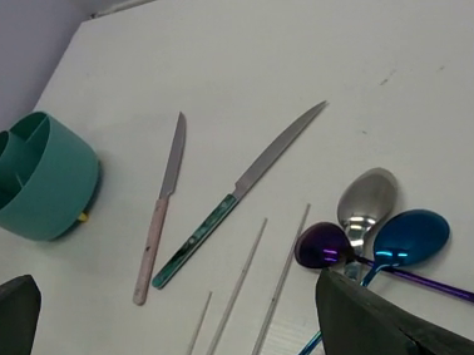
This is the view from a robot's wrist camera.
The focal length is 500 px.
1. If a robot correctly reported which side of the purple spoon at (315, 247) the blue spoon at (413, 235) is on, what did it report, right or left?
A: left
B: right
B: right
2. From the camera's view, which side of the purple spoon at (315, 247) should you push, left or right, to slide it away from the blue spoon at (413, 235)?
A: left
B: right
B: right
